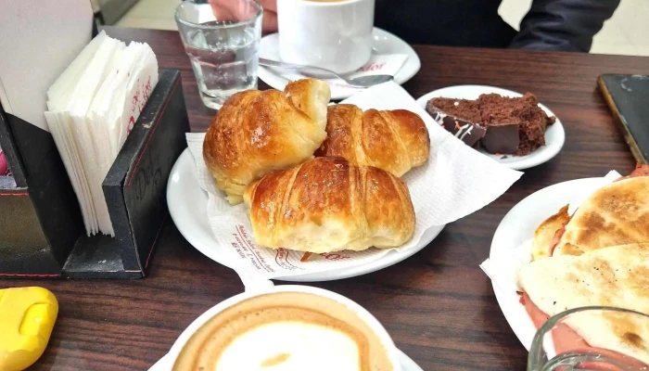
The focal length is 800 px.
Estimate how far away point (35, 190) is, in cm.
46.0
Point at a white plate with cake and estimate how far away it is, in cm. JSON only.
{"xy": [499, 122], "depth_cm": 59.4}
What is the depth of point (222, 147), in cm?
54.2
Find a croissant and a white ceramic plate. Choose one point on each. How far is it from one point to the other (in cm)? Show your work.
Croissant: pixel (329, 207), depth ≈ 48.7 cm
White ceramic plate: pixel (206, 242), depth ≈ 49.8 cm
Gap across the image ≈ 8.0 cm
Depth gap = 49.8 − 48.7 = 1.1 cm
Straight-line distance = √(gap across the image² + depth gap²) = √(8.0² + 1.1²) = 8.1 cm
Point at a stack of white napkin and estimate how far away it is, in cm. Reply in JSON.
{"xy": [99, 116], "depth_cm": 46.9}
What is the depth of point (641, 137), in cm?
61.4
